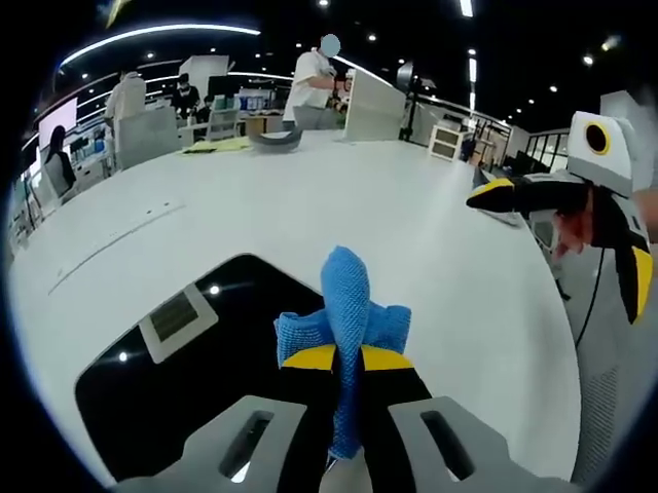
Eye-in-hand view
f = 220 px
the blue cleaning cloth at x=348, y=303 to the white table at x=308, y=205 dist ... 21.3 cm
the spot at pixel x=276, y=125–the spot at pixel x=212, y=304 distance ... 469.8 cm
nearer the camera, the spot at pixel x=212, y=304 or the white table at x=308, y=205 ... The spot at pixel x=212, y=304
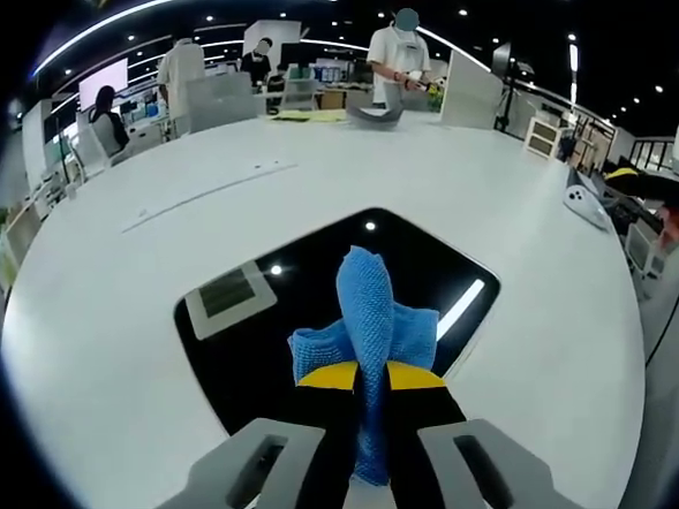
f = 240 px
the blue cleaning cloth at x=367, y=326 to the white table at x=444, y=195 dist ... 27.3 cm
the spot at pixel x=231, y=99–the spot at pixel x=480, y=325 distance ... 167.4 cm
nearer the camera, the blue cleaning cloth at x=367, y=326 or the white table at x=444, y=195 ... The blue cleaning cloth
